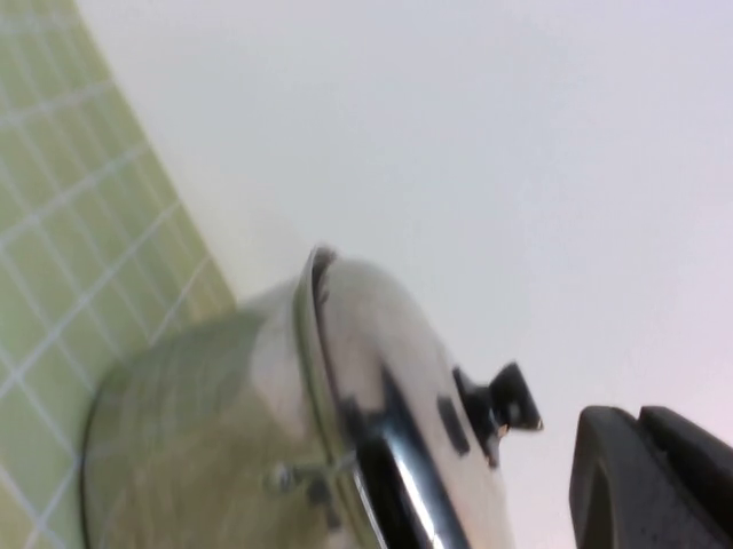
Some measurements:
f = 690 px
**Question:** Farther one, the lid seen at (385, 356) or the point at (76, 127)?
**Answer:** The point at (76, 127).

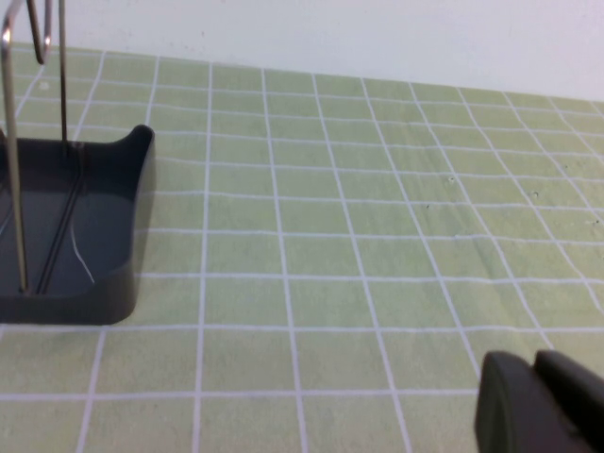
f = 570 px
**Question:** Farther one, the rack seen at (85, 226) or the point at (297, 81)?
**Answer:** The point at (297, 81).

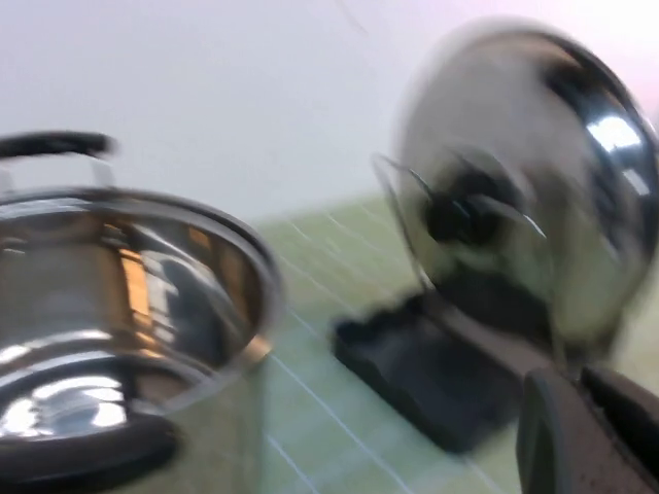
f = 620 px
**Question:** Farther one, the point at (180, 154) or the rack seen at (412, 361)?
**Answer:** The point at (180, 154).

